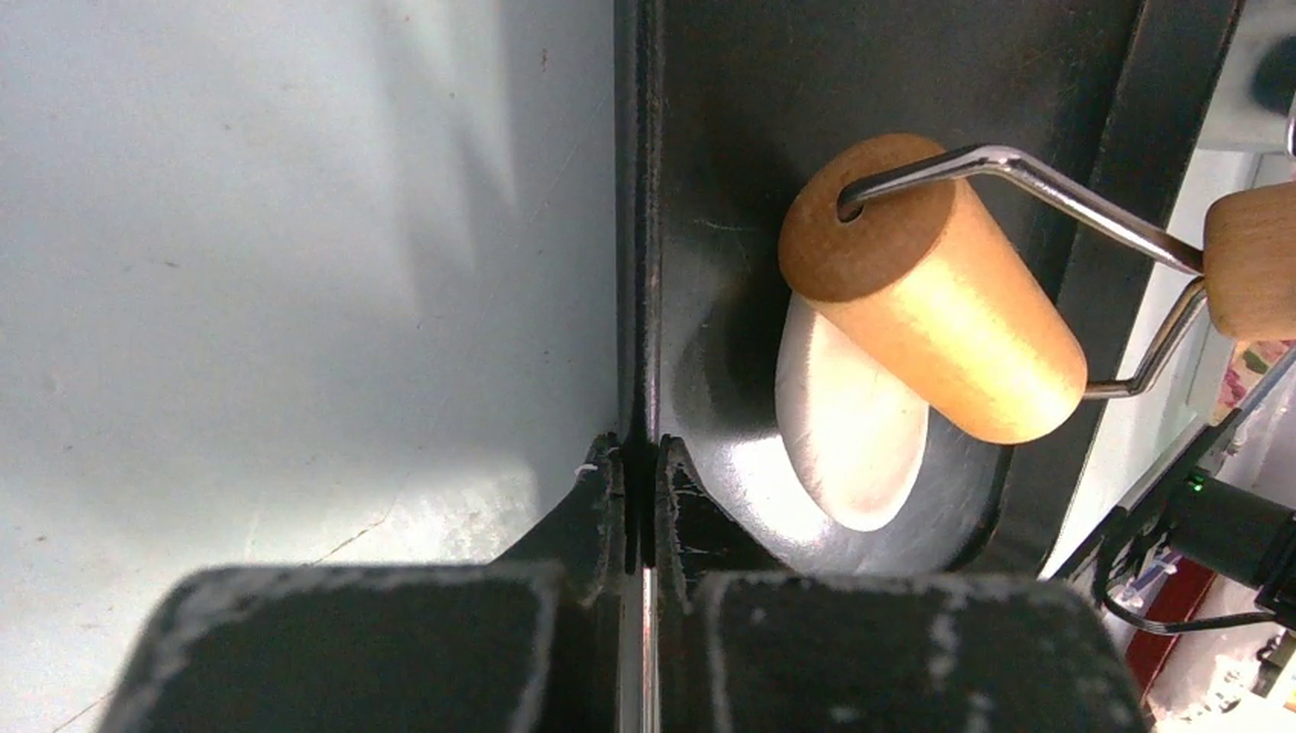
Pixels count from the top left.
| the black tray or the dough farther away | the dough |
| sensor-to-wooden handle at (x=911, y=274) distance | 5 inches |
